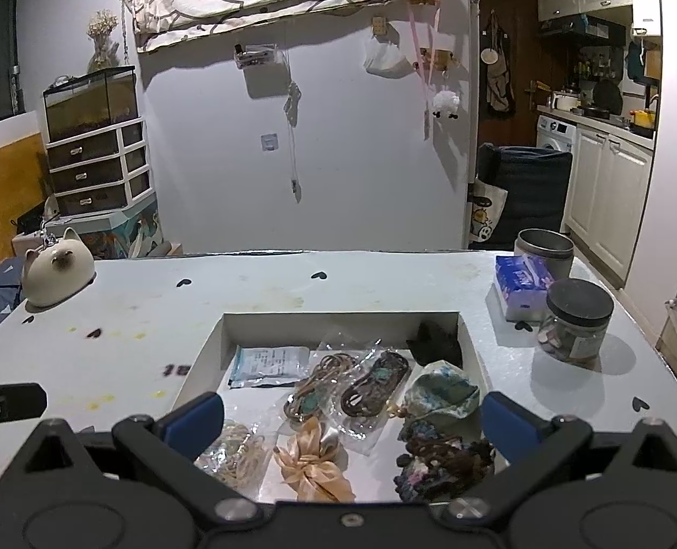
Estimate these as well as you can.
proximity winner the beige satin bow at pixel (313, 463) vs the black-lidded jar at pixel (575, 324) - The beige satin bow.
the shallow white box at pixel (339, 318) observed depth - 51.4 cm.
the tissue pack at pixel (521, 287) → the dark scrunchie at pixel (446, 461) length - 32.5 cm.
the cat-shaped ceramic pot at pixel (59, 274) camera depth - 66.3 cm.
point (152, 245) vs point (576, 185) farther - Point (576, 185).
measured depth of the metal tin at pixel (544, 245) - 66.0 cm.
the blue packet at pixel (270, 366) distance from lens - 48.6 cm.
